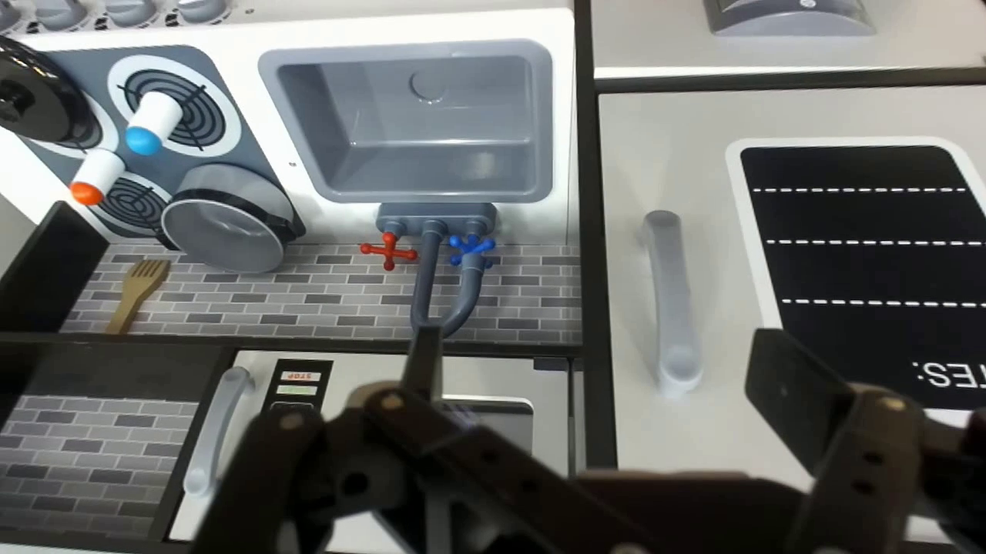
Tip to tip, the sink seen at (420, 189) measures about 257 mm.
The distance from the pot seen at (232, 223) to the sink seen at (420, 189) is 204 mm.
